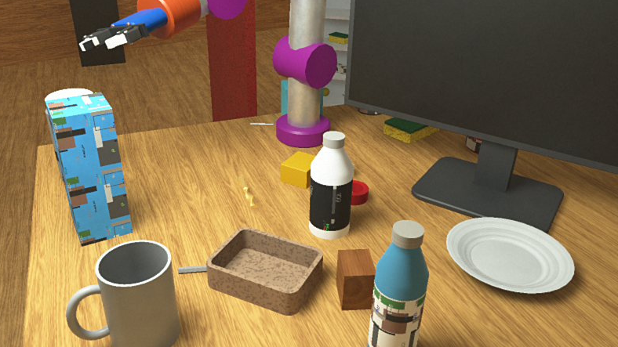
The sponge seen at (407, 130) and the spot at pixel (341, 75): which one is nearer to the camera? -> The sponge seen at (407, 130) is closest.
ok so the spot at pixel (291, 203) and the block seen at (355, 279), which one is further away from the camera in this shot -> The spot at pixel (291, 203) is further.
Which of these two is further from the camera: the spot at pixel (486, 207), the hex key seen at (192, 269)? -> It would be the spot at pixel (486, 207).
